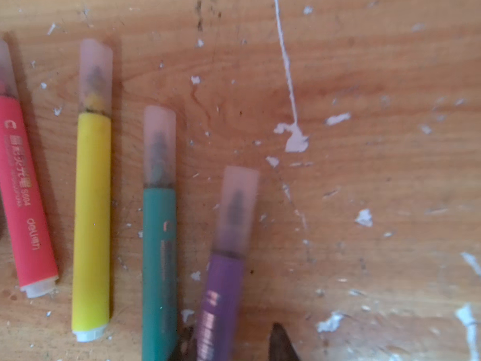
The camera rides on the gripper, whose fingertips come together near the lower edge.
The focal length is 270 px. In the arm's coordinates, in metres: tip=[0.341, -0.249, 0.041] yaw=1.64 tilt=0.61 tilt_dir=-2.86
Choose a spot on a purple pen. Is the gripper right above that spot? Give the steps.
Purple pen: at (237, 209)
Spot straight below the gripper: (232, 319)
Offset right in the image ≈ 0.003 m
Offset up in the image ≈ 0.045 m
Image right, in the arm's axes = (cos(yaw), sin(yaw)) = (cos(1.64), sin(1.64)) = (-0.069, 0.998)
Image up, in the arm's axes = (-sin(yaw), cos(yaw)) = (-0.998, -0.069)
Move = offset right · image right + offset up · image up = 0.003 · (-0.069, 0.998) + 0.045 · (-0.998, -0.069) = (-0.045, 0.000) m
Target = tip + move = (0.341, -0.249) + (-0.045, 0.000) = (0.296, -0.249) m
Length of the move = √((-0.045)² + 0.000²) = 0.045 m
Lined up (within 0.02 m)? 0.045 ≥ 0.02, so no
